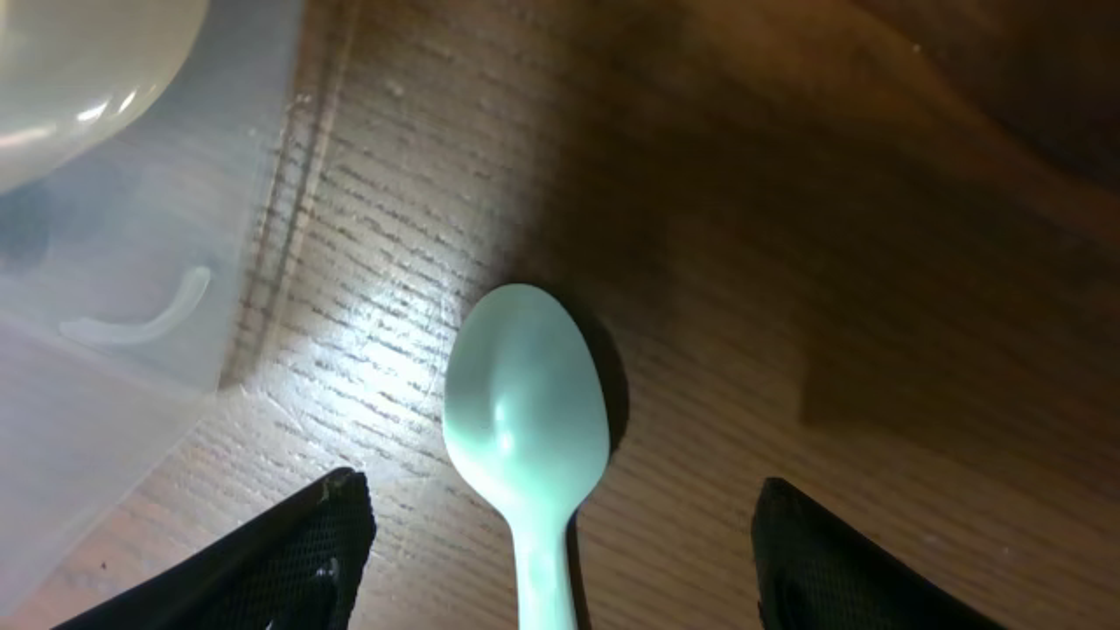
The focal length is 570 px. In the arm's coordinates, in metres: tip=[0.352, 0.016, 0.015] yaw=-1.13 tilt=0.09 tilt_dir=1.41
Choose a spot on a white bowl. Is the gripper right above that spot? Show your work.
White bowl: at (91, 51)
Going straight down, the gripper lands at: (562, 448)
Error right in the picture ≈ -0.085 m
Error up in the picture ≈ 0.072 m
Picture right, in the arm's axes = (cos(yaw), sin(yaw)) = (cos(-1.13), sin(-1.13)) = (0.427, -0.904)
Picture up, in the arm's axes = (-sin(yaw), cos(yaw)) = (0.904, 0.427)
Move = error right × picture right + error up × picture up = -0.085 × (0.427, -0.904) + 0.072 × (0.904, 0.427) = (0.029, 0.108) m
New position = tip + move = (0.352, 0.016) + (0.029, 0.108) = (0.381, 0.124) m
Length of the move = √(0.029² + 0.108²) = 0.112 m
Lined up (within 0.02 m)? 0.112 ≥ 0.02, so no
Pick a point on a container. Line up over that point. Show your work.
Container: at (126, 228)
Going straight down, the gripper lands at: (562, 448)
Error right in the picture ≈ -0.089 m
Error up in the picture ≈ 0.040 m
Picture right, in the arm's axes = (cos(yaw), sin(yaw)) = (cos(-1.13), sin(-1.13)) = (0.427, -0.904)
Picture up, in the arm's axes = (-sin(yaw), cos(yaw)) = (0.904, 0.427)
Move = error right × picture right + error up × picture up = -0.089 × (0.427, -0.904) + 0.040 × (0.904, 0.427) = (-0.002, 0.098) m
New position = tip + move = (0.352, 0.016) + (-0.002, 0.098) = (0.350, 0.114) m
Length of the move = √((-0.002)² + 0.098²) = 0.098 m
Lined up already (within 0.02 m)? 0.098 ≥ 0.02, so no
